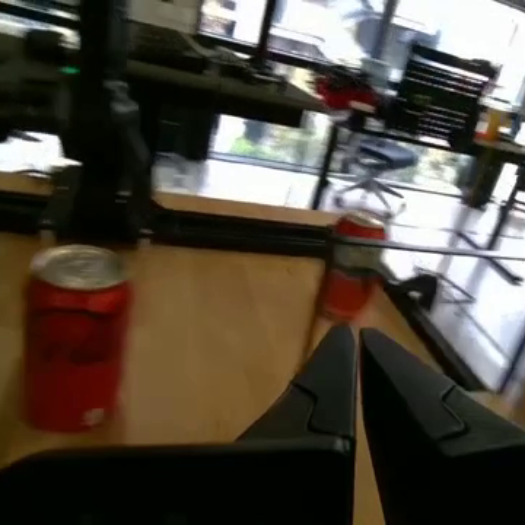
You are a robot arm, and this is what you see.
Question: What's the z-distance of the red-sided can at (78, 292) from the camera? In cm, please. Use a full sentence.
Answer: Seen from the camera, the red-sided can at (78, 292) lies at a depth of 28.5 centimetres.

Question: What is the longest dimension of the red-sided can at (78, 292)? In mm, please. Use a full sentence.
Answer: Along its longest axis, the red-sided can at (78, 292) measures 130 millimetres.

